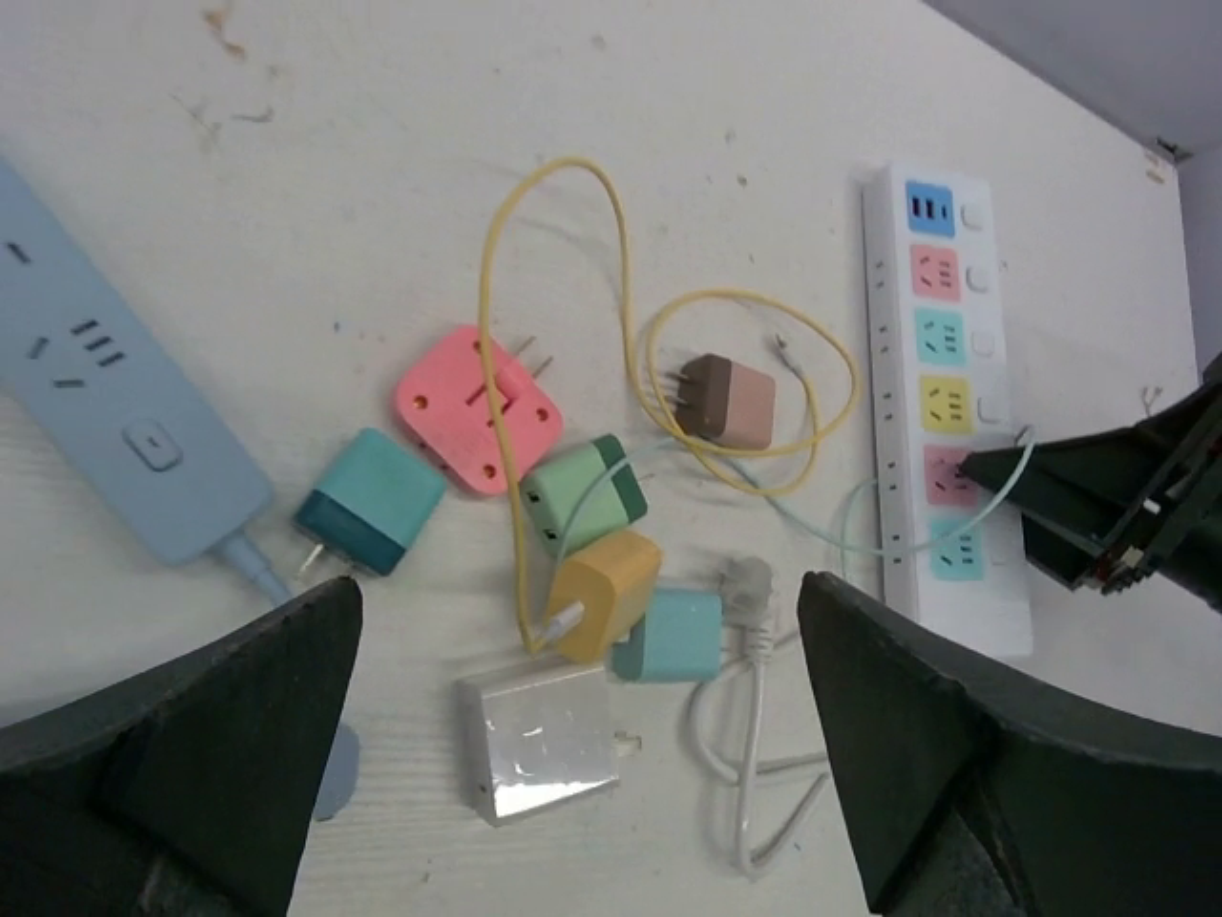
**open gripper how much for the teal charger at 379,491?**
4.0 cm

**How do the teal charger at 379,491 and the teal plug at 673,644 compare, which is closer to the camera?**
the teal charger

